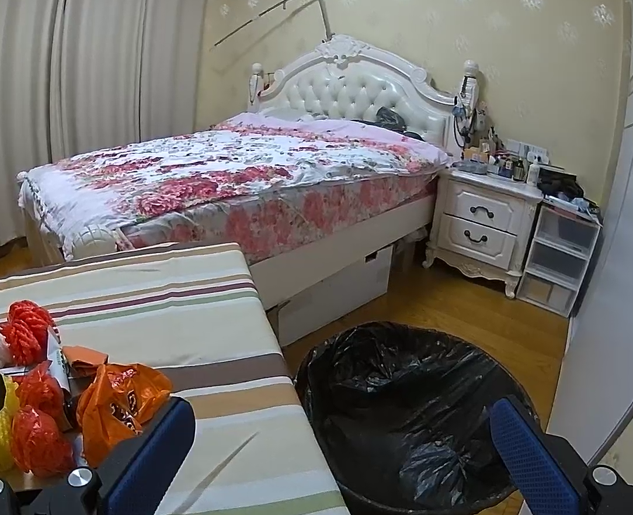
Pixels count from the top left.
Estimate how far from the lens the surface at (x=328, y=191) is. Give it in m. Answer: 1.14
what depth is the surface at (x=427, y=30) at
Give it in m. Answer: 1.93
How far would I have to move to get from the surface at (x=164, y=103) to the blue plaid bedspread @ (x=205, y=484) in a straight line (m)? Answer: Not in frame.
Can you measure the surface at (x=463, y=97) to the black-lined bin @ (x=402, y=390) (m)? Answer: 1.97
